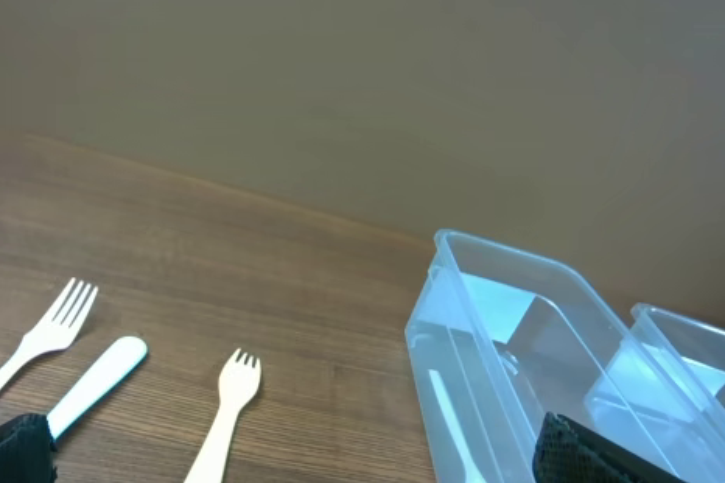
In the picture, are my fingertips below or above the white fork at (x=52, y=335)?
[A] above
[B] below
[B] below
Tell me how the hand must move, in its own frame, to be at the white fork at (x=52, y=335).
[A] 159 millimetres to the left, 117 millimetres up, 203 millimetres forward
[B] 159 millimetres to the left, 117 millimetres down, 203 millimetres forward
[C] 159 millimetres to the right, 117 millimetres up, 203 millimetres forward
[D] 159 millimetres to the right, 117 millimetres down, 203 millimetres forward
[B] 159 millimetres to the left, 117 millimetres down, 203 millimetres forward
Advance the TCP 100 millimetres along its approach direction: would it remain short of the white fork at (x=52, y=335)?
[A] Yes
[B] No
[A] Yes
